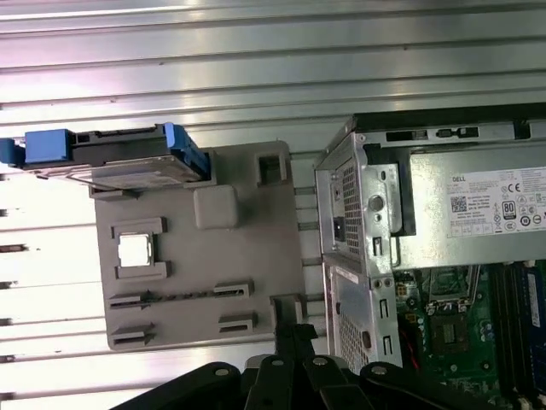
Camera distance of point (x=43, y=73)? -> roughly 37.9 centimeters
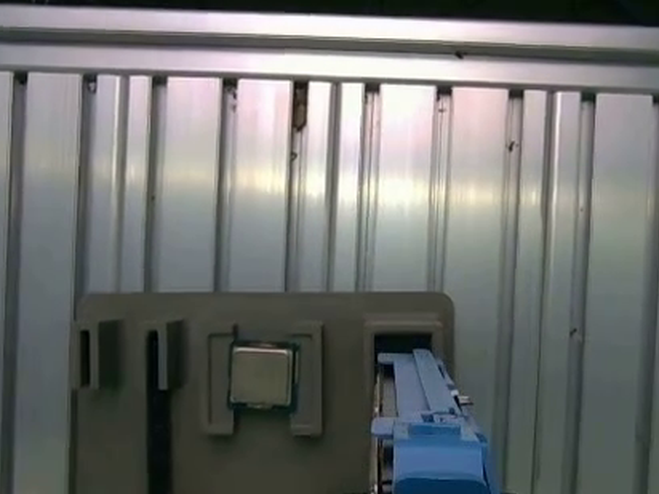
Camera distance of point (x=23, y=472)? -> roughly 36.8 centimeters
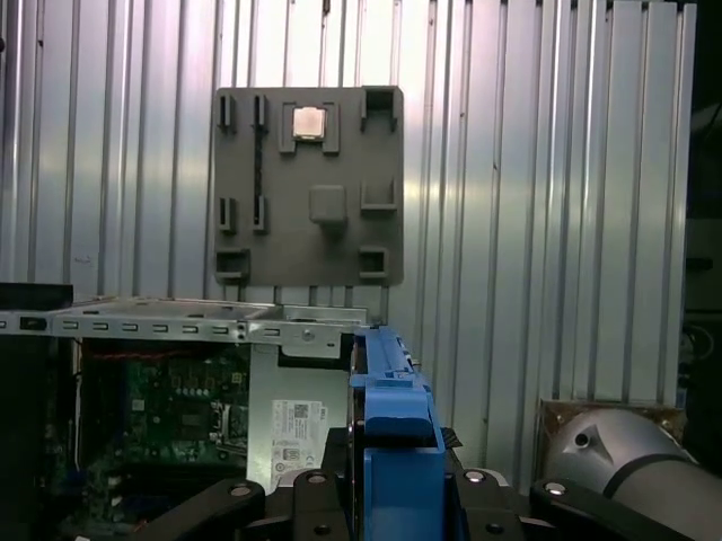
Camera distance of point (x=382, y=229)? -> roughly 49.1 centimeters
